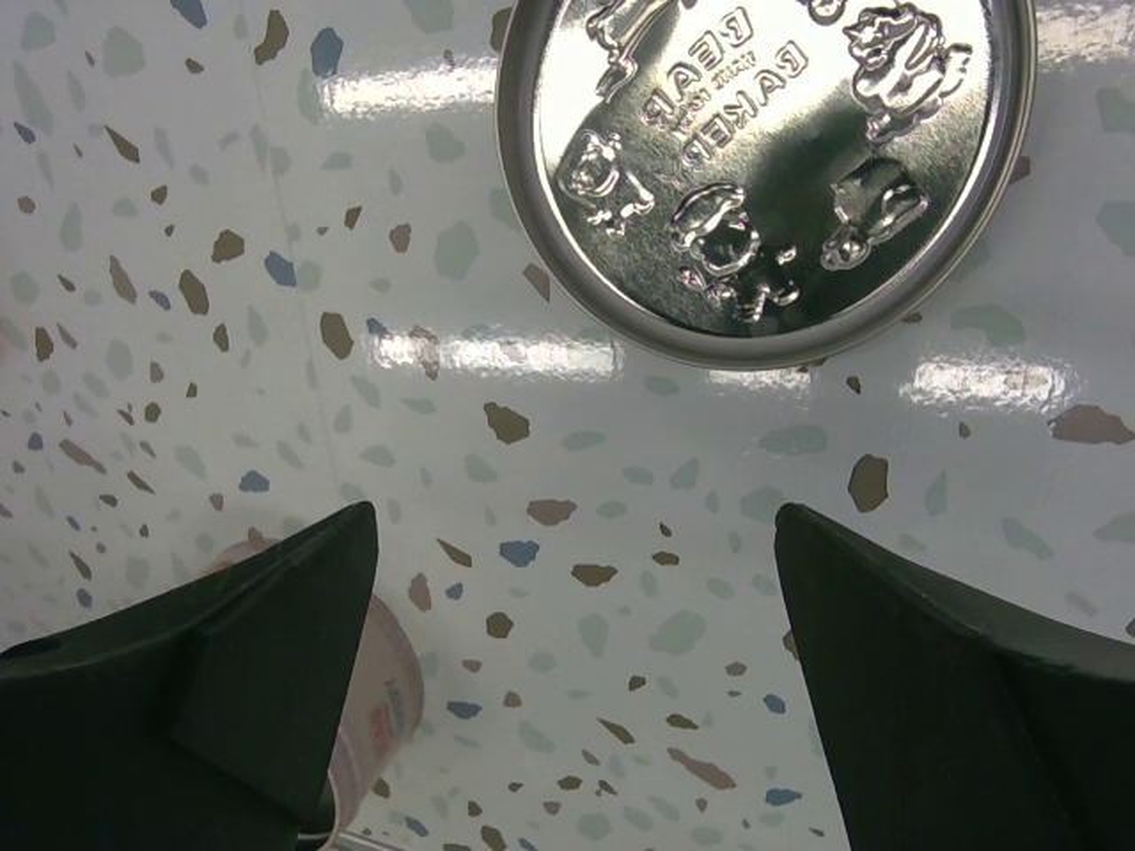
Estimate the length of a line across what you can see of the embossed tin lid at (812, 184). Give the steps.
Physical size ≈ 13.8 cm
Opposite edges: (508, 184), (1006, 184)
Size in the image = 1006 - 508 = 498 px
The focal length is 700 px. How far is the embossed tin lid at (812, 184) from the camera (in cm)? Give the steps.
Distance = focal length · physical size / size in the image = 700 · 13.8 / 498 = 19.4 cm
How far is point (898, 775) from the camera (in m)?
0.092
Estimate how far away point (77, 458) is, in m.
0.362
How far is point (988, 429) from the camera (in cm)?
20.6
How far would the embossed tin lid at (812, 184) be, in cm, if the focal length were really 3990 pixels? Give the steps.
Distance = focal length · physical size / size in the image = 3990 · 13.8 / 498 = 110.6 cm
